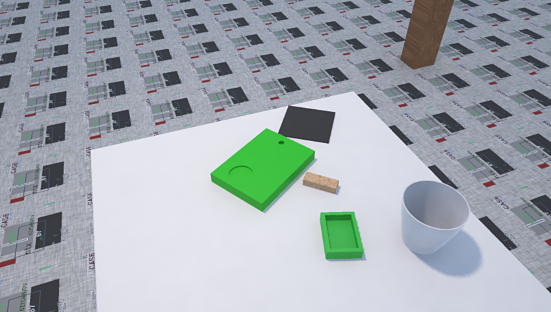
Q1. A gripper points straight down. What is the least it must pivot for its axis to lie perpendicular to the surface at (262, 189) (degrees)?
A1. 0

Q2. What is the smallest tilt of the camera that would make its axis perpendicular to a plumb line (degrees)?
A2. 43

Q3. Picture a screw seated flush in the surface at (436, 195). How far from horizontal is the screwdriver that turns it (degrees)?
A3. 11

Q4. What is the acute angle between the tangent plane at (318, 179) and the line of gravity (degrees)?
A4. 89

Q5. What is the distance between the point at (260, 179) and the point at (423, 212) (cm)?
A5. 27

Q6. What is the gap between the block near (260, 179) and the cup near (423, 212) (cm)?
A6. 19

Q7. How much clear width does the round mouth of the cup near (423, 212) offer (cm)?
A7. 9

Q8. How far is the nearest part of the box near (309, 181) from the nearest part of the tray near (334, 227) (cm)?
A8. 5

